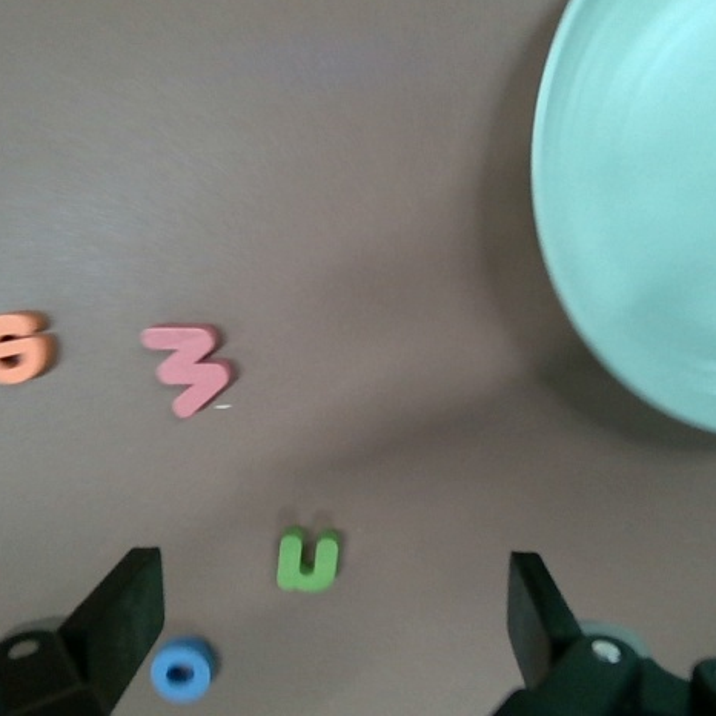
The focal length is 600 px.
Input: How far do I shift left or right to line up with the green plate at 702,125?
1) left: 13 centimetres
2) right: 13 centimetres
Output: 2
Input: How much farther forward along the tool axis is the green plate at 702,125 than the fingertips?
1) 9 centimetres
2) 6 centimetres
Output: 2
